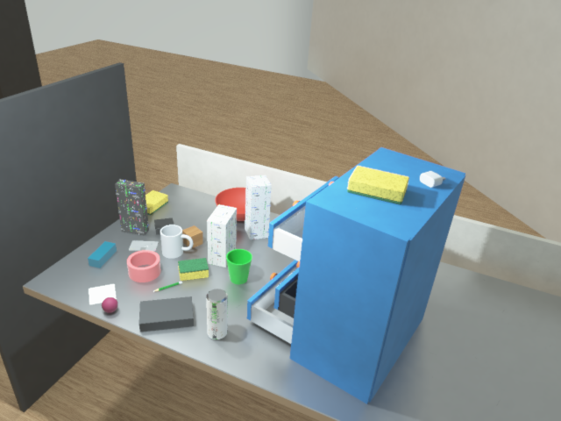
**Let me know the depth of the box at pixel (132, 207). Give it in m. No need to be exact.**
1.6m

**What's the camera depth reading for the can at pixel (216, 313), in m? No need to be exact.**
1.2m

**What's the depth of the block at pixel (102, 254) in this frame, in m? No need to be exact.**
1.5m

**Distance from camera to the spot at (136, 229) minus distance to the spot at (390, 333): what is it, in m? No need to be exact.**
0.6m

**Checking: how far is the box at pixel (132, 207) from the spot at (214, 387), in m? No need to be exact.**
0.8m

**How far into the scene is the spot at (317, 353), counting from the camera, in m? No need to be exact.**
1.1m

